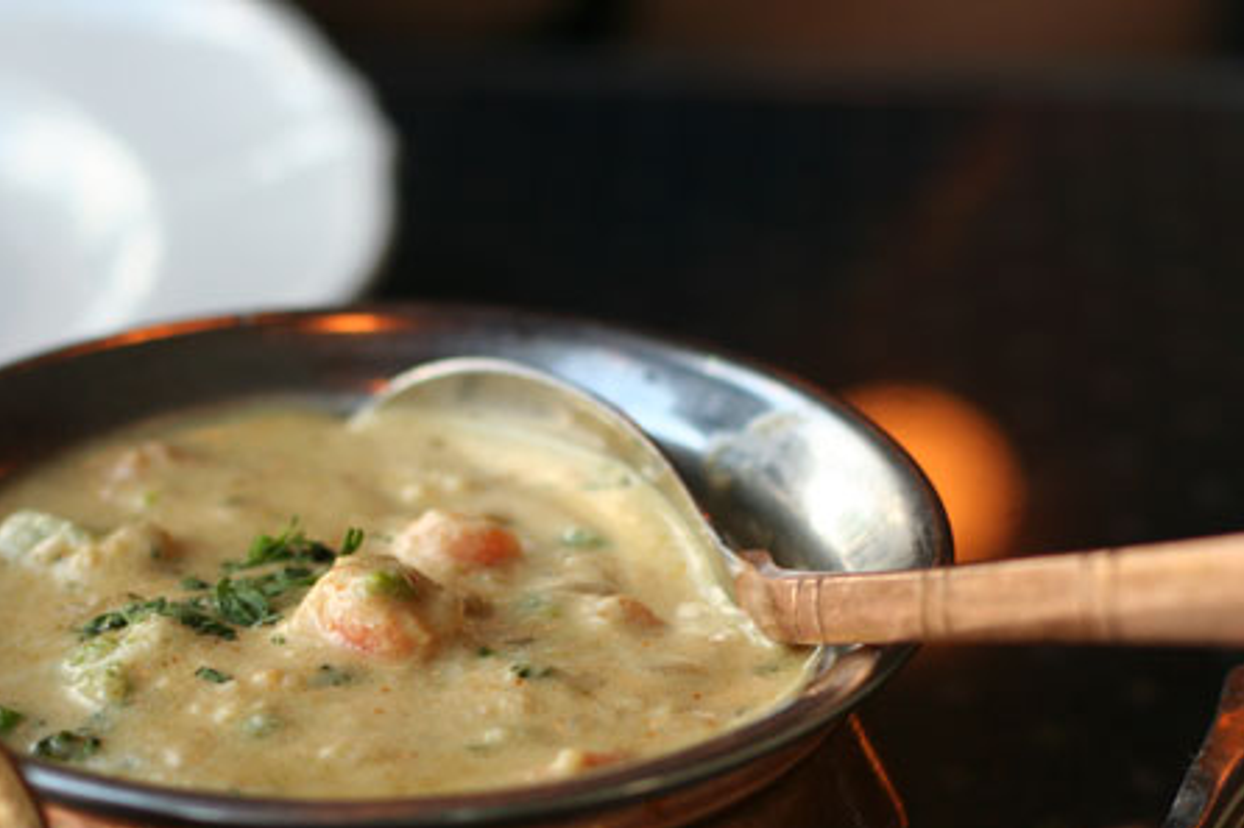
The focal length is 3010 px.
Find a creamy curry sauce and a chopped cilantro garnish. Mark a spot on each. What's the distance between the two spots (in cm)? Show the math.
Creamy curry sauce: pixel (333, 609), depth ≈ 36.7 cm
Chopped cilantro garnish: pixel (232, 589), depth ≈ 38.6 cm
Gap across the image ≈ 1.4 cm
Depth gap = 38.6 − 36.7 = 1.9 cm
Distance = √(gap across the image² + depth gap²) = √(1.4² + 1.9²) = 2.4 cm
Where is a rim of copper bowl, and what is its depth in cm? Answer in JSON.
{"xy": [358, 815], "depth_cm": 30.7}
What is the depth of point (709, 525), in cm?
39.4
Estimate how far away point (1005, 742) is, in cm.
42.3
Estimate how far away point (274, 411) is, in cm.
43.6
